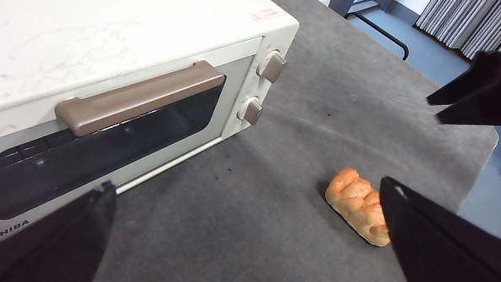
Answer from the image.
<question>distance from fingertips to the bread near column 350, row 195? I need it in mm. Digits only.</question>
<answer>415</answer>
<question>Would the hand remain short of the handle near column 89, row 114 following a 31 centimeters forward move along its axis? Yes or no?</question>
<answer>no</answer>
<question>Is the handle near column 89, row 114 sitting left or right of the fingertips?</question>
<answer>left</answer>
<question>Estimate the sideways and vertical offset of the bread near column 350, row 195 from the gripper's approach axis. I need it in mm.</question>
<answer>132 to the right; 225 down</answer>
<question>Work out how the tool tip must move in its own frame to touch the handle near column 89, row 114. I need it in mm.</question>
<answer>108 to the left; 30 down; 132 forward</answer>
